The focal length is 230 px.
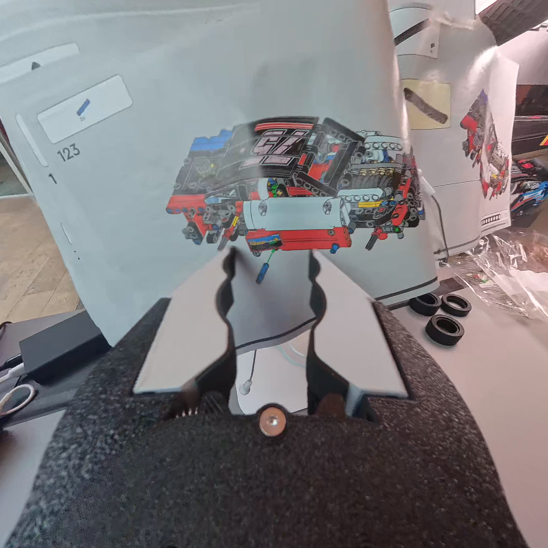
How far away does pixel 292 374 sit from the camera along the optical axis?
0.30 meters

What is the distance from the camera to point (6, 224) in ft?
7.24

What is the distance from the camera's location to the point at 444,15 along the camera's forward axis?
0.18 meters

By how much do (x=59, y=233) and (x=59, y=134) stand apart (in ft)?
0.20

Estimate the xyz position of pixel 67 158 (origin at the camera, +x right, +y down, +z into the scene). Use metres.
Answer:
(-0.121, -0.068, 0.135)

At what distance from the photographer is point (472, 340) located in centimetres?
34.5

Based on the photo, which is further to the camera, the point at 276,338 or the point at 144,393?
the point at 276,338

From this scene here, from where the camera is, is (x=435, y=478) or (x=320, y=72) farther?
(x=320, y=72)

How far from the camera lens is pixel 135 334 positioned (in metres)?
0.08

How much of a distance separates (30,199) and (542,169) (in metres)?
4.19

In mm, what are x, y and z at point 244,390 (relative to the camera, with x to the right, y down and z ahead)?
(-35, 137, 270)

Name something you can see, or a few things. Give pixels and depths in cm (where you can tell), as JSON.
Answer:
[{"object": "clear plastic bag", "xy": [510, 275]}, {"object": "open instruction booklet", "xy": [207, 89], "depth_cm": 13.2}]

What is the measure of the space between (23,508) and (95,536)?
12.04 inches

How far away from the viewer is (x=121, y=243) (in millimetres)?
144

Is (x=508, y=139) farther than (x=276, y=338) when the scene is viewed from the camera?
Yes

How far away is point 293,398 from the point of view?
0.28m

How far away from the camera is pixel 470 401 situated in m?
0.28

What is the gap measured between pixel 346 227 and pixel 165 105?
5.00 inches
